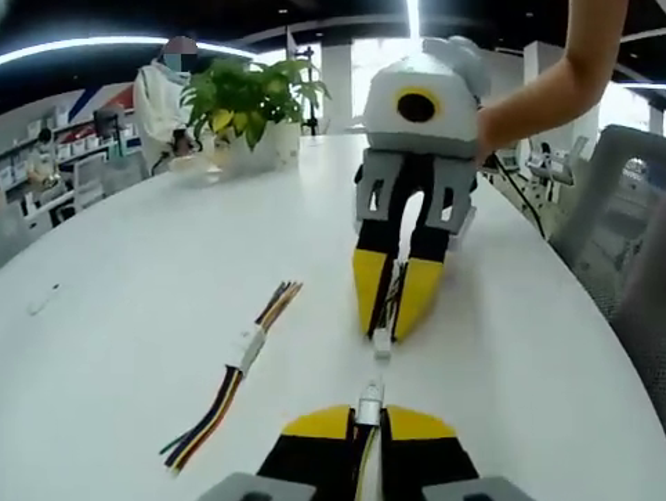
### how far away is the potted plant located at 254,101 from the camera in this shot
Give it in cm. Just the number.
58.8

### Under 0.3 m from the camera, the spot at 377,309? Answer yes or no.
yes

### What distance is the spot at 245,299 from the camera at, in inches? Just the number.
8.6

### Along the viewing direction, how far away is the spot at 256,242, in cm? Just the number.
31.3

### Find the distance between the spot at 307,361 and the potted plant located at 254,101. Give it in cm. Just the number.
61.2

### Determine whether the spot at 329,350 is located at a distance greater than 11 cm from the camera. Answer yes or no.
yes

